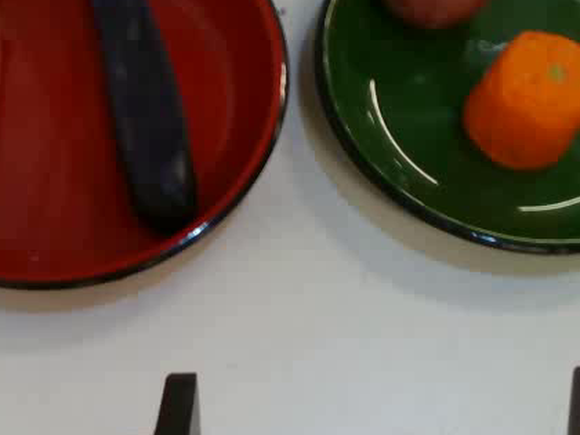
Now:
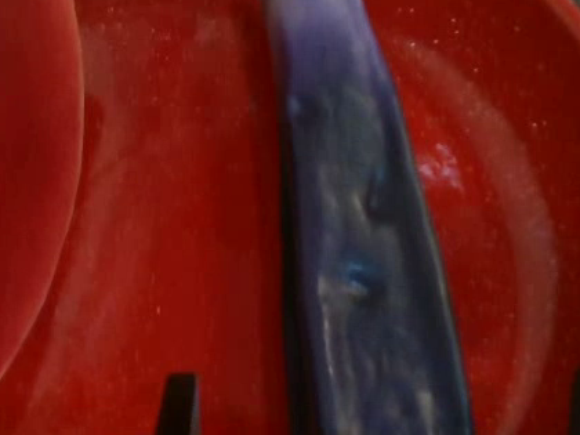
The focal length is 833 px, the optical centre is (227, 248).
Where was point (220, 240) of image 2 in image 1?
[76, 82]
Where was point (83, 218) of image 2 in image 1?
[6, 81]
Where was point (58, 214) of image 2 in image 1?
out of view
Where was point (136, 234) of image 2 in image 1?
[33, 85]
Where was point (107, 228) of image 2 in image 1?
[18, 84]
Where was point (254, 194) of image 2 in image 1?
[91, 59]
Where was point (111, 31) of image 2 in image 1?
out of view
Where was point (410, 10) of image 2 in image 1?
out of view
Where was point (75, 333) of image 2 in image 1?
[8, 133]
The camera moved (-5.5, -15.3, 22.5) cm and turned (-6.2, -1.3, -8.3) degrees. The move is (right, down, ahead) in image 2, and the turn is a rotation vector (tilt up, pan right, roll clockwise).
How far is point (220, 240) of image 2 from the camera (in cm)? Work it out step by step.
Match in image 1: (76, 82)
Lens distortion: small
Corrected for the turn = (76, 82) rotated by (6.2, 1.3, 8.3) degrees = (124, -33)
Disparity in y = -33 − 240 = -273 px
Pixels from centre = -33 − 248 = -281 px
Depth = (focal length × move down − pixels from centre × move ahead) / disparity = (833 × (-15.3) − (-281) × 22.5) / (-273) = (-12744.9 − (-6322.5)) / (-273) = -6422.4 / (-273) = 23.5 cm
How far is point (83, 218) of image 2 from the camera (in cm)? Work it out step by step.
Match in image 1: (6, 81)
Lens distortion: small
Corrected for the turn = (6, 81) rotated by (6.2, 1.3, 8.3) degrees = (53, -44)
Disparity in y = -44 − 218 = -262 px
Pixels from centre = -44 − 248 = -292 px
Depth = (focal length × move down − pixels from centre × move ahead) / disparity = (833 × (-15.3) − (-292) × 22.5) / (-262) = (-12744.9 − (-6570)) / (-262) = -6174.9 / (-262) = 23.6 cm
